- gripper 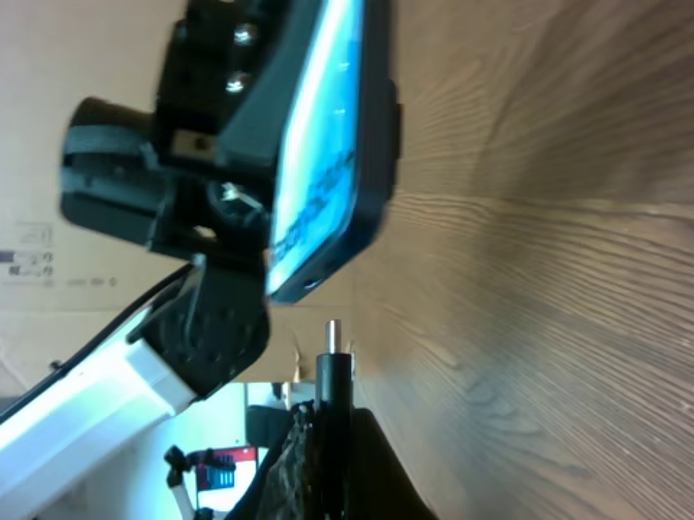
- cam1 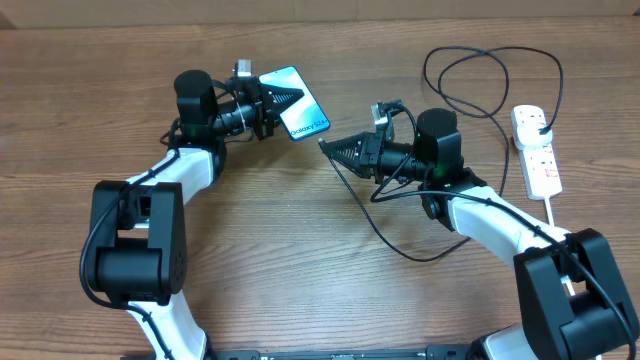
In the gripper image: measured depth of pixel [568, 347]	31 centimeters
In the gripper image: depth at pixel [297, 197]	12 centimeters
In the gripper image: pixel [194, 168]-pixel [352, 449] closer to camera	pixel [352, 449]
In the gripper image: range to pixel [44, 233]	80 centimeters
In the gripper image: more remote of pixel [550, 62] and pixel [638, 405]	pixel [550, 62]
